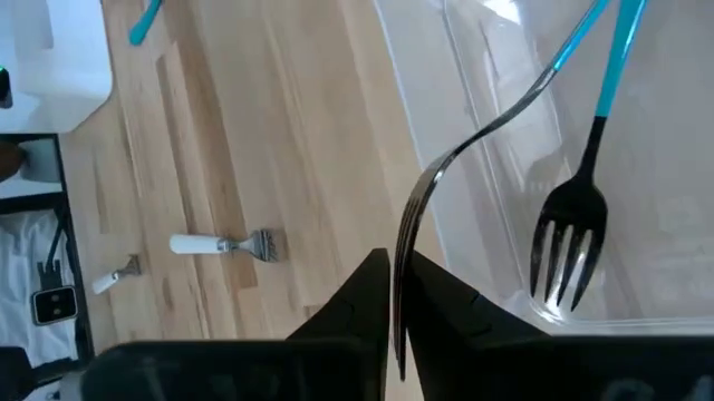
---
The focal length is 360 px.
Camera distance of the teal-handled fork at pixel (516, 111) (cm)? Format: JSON {"answer_cm": 16}
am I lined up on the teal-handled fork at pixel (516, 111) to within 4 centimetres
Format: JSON {"answer": false}
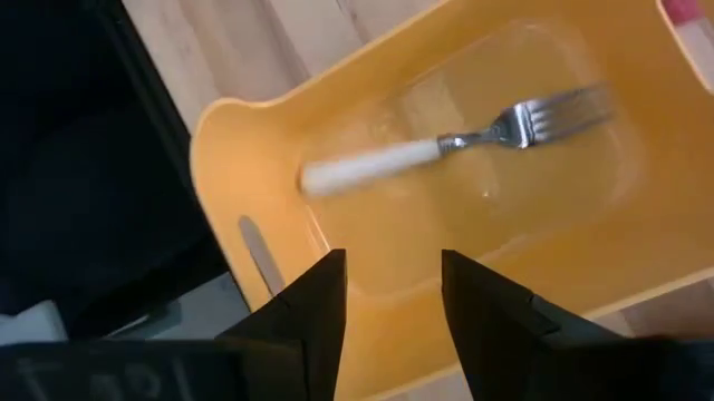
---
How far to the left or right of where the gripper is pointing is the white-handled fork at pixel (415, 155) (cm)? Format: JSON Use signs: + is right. {"right_cm": 2}
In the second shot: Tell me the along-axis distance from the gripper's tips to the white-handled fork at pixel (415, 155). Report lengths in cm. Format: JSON {"answer_cm": 10}
